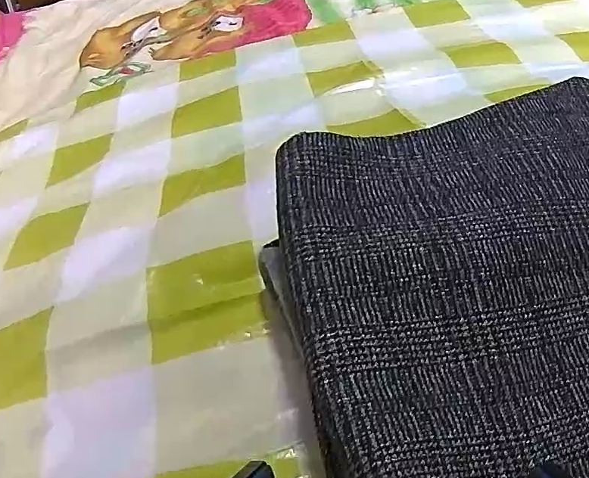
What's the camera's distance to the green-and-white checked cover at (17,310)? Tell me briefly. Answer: Maybe 293 mm.
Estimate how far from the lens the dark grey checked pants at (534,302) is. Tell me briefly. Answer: 183 mm from the camera.
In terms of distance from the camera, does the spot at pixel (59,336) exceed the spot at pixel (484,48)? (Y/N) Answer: N
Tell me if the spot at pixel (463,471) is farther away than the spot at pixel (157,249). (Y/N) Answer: N
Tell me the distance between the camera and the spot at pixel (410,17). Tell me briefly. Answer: Somewhere near 519 mm.
